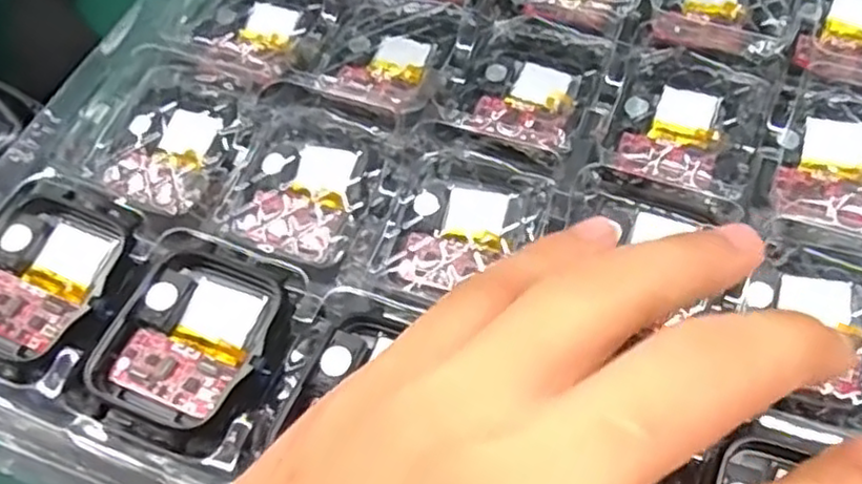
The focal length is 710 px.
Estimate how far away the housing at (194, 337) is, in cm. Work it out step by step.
Edge pixels: (235, 269), (127, 411)
True size ≈ 4.6 cm
Size in the image = √((235 - 127)² + (411 - 269)²) = 178 px
Depth = focal length · true size / size in the image = 710 · 4.6 / 178 = 18.3 cm
